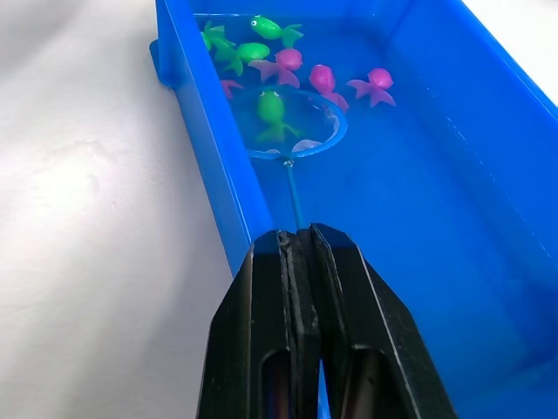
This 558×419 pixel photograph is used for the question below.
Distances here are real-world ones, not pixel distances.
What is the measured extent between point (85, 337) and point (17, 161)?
9.8 centimetres

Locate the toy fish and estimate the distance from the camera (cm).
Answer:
(288, 57), 22.2 cm

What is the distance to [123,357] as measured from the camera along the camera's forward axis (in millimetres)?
141

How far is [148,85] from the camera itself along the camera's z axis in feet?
0.702

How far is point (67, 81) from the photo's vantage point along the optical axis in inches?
7.98

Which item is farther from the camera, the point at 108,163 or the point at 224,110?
the point at 108,163

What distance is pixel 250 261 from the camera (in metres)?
0.072

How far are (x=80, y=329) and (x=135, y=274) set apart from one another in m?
0.031

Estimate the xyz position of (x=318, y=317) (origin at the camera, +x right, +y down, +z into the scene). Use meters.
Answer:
(0.008, 0.022, 0.069)

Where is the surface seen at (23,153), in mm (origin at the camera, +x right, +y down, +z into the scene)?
(-132, -27, 174)

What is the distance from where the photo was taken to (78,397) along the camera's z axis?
132mm

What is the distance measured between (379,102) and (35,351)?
0.797 feet

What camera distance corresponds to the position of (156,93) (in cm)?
21.2

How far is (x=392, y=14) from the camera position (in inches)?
10.23

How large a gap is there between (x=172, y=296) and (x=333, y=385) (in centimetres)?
11.2

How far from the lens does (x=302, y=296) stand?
0.066 m

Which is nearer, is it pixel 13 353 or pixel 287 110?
pixel 13 353

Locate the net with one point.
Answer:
(291,131)

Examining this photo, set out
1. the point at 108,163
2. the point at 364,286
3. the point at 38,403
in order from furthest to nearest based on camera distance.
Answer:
the point at 108,163
the point at 38,403
the point at 364,286
